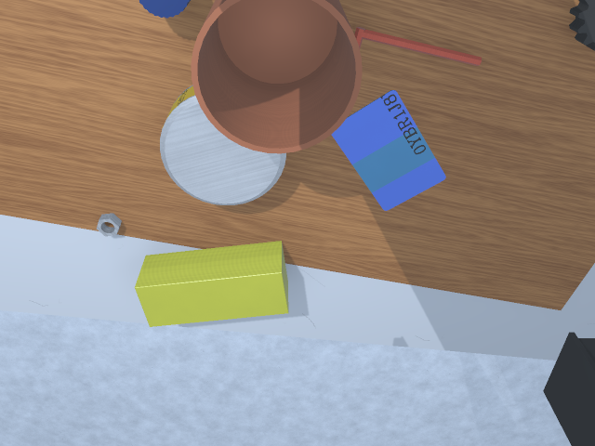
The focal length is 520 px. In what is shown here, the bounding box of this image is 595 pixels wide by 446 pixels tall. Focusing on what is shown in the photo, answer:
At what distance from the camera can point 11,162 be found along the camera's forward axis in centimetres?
38.4

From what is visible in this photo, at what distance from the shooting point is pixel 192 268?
0.41 metres

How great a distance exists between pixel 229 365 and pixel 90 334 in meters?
0.48

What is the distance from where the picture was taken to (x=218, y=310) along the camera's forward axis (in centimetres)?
41.7

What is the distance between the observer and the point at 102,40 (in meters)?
0.34

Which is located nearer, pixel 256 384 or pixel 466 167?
pixel 466 167

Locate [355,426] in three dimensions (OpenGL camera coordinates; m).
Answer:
(0.227, -0.795, -2.045)

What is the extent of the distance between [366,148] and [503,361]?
1.71m

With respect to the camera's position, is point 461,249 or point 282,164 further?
point 461,249

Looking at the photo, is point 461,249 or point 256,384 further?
point 256,384

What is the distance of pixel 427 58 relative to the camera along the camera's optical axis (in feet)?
1.15

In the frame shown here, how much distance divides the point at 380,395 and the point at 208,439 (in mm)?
711

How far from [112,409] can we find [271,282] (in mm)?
1814

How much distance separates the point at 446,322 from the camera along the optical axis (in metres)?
0.49

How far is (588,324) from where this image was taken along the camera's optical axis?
49.8 cm

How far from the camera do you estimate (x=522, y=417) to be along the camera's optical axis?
80.27 inches

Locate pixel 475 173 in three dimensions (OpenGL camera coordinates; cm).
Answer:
(13.6, 3.8, -40.0)

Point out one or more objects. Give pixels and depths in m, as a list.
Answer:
- hex key [416,46]: 0.340 m
- nut [106,229]: 0.415 m
- mug [276,72]: 0.348 m
- can [213,158]: 0.348 m
- card [389,150]: 0.387 m
- block [214,284]: 0.402 m
